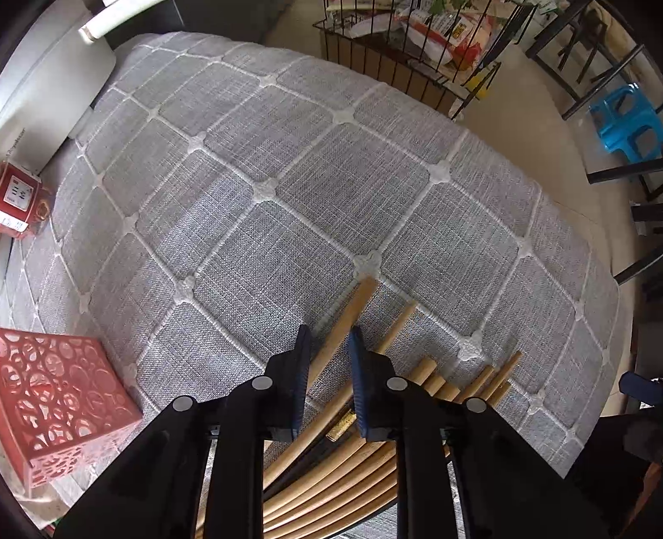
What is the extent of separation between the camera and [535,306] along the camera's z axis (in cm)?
12.2

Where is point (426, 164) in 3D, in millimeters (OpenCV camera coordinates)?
(56, -63, 139)

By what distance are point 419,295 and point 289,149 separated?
0.111 m

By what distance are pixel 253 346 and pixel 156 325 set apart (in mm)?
63

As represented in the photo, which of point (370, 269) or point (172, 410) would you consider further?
point (370, 269)

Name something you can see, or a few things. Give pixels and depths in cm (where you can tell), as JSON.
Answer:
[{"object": "outermost chopstick", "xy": [355, 306], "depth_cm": 12.6}, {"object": "grey quilted tablecloth", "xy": [289, 165], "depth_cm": 13.9}, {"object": "blue stool", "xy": [626, 119]}, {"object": "pink cut-out utensil holder", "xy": [58, 397]}, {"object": "red jar", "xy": [18, 199]}]

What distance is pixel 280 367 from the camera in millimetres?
93

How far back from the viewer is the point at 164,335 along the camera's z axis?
4.83 inches

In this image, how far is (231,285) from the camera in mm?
128

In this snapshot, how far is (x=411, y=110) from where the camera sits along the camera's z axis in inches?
5.79

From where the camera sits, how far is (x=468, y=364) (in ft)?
0.389

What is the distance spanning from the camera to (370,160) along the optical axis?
13.9 cm

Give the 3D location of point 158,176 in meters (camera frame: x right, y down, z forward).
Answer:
(-0.117, -0.063, 0.139)

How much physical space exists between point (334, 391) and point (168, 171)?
170mm

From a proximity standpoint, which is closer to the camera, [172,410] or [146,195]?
[172,410]

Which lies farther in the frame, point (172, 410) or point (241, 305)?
point (241, 305)

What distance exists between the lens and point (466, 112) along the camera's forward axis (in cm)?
52.6

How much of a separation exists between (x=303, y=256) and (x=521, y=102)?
99.2 cm
